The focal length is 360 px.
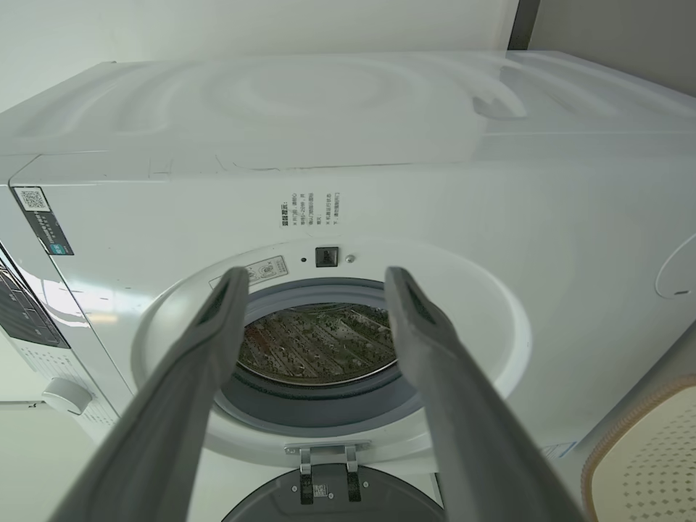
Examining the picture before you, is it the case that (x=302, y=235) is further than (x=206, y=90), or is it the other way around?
(x=206, y=90)

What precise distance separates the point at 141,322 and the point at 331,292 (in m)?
0.20

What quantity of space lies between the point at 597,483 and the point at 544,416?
0.10m

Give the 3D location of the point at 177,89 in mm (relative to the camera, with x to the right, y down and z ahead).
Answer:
(-222, -224, 440)

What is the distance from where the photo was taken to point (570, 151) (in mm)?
297

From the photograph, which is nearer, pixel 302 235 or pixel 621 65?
pixel 302 235

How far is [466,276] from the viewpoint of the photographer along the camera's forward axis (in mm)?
373

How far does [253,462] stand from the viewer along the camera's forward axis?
0.57 m

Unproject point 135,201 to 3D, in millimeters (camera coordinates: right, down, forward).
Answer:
(-162, -45, 256)

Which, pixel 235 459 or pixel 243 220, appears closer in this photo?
pixel 243 220

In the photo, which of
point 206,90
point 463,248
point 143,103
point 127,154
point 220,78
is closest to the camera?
point 127,154

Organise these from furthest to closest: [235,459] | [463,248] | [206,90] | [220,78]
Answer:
[235,459] > [220,78] > [206,90] > [463,248]

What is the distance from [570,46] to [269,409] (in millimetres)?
824

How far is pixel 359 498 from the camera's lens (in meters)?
0.55

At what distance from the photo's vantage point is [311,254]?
0.33 metres

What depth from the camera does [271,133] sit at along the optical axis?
1.034 feet

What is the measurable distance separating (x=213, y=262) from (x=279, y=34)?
0.59m

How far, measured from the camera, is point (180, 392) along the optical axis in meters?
0.07

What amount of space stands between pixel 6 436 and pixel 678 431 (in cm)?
189.5

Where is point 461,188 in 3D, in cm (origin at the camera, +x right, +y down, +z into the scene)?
(8.8, -5.7, 28.9)

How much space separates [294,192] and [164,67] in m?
0.47

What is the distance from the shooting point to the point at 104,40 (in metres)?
0.63

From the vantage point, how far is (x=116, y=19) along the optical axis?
617mm
